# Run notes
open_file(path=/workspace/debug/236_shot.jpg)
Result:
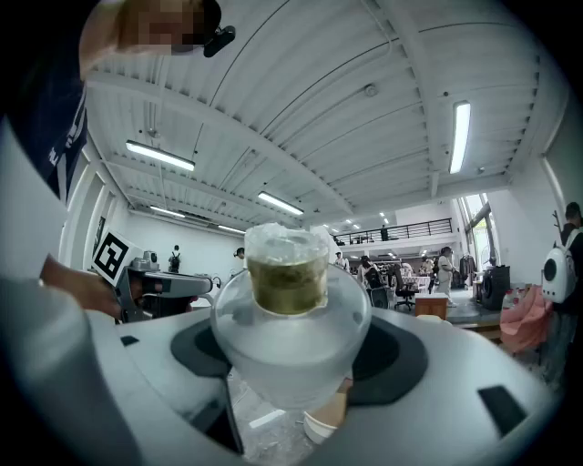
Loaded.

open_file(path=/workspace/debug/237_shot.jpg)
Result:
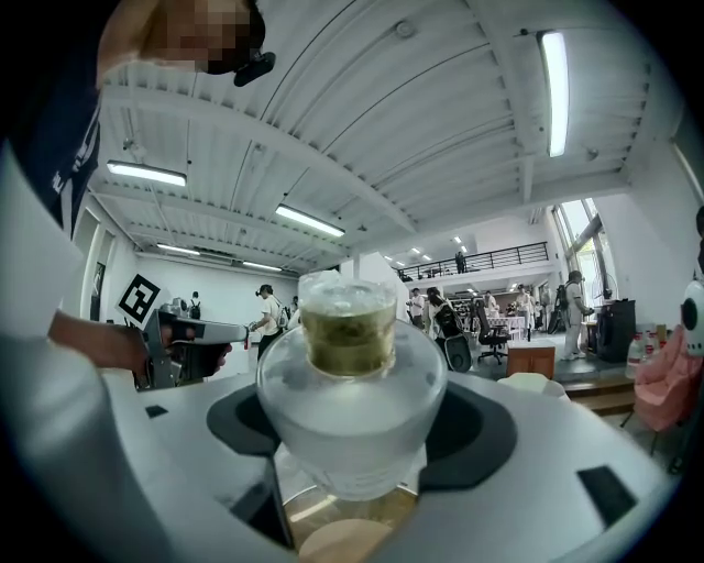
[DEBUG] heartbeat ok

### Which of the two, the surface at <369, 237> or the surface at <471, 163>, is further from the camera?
the surface at <369, 237>

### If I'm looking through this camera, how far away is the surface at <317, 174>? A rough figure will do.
~1.9 meters

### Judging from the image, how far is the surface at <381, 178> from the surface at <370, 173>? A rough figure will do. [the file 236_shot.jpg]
~0.3 meters

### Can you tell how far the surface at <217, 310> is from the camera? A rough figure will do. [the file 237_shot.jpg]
~4.3 meters

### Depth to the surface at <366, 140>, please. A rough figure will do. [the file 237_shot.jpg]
~1.4 meters

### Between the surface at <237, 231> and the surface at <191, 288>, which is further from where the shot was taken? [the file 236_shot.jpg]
the surface at <237, 231>

